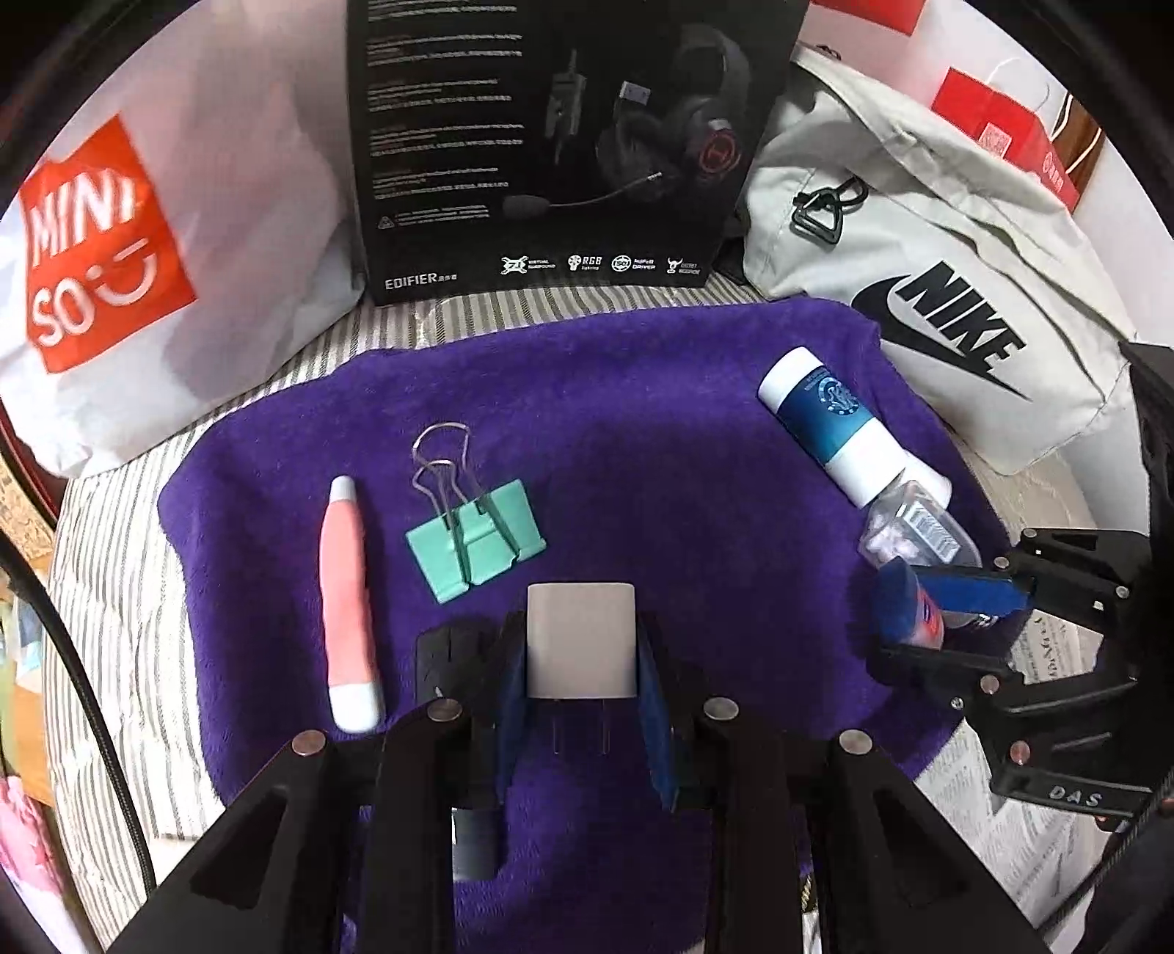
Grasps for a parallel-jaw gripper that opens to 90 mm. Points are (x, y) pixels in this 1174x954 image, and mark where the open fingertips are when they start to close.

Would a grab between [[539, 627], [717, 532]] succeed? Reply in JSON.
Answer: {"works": false, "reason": "misses"}

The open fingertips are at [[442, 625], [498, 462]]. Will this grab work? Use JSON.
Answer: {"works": false, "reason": "slips"}

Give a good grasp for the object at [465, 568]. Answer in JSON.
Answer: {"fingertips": [[379, 594], [566, 492]]}

